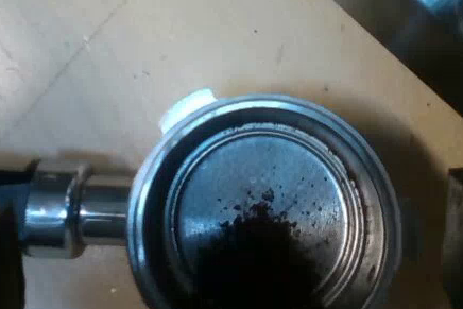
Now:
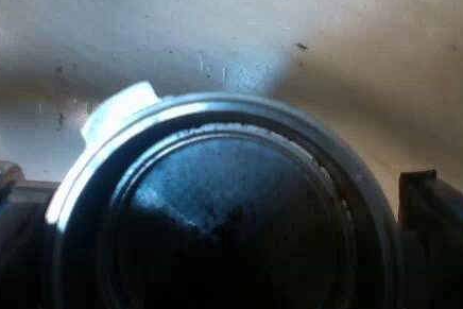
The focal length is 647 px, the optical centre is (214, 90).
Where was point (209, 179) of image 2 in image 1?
moved
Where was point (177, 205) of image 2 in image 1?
moved
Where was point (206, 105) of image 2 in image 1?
moved
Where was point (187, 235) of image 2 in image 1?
moved
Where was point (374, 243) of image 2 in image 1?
on the gripper
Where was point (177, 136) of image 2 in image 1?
moved
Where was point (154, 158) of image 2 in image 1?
moved
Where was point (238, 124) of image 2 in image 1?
moved
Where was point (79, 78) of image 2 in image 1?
out of view
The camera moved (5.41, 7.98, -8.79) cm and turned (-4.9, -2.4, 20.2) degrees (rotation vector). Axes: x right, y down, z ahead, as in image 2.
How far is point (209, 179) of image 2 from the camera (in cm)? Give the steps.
In image 1: it moved, so can't triangulate
Depth ≈ 11.6 cm
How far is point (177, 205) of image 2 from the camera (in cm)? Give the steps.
In image 1: it moved, so can't triangulate
Depth ≈ 11.5 cm
